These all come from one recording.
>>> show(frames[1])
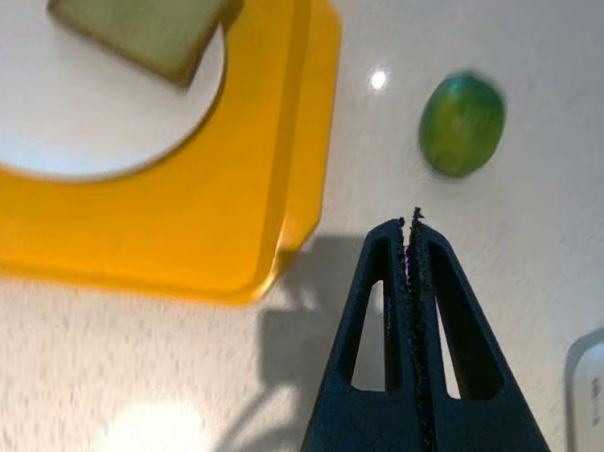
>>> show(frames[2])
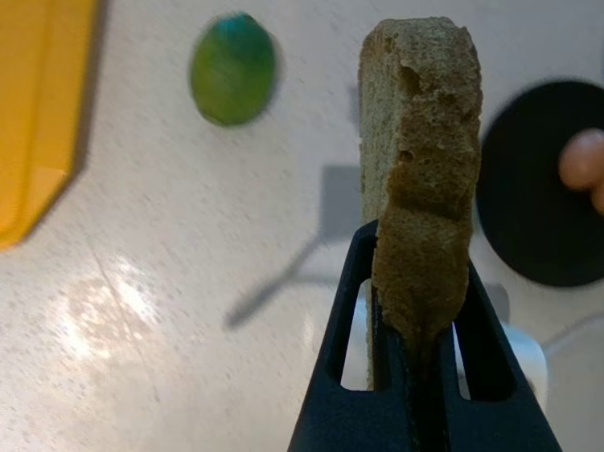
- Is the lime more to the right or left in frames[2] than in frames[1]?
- Left.
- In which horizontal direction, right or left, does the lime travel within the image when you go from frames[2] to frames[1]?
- Right.
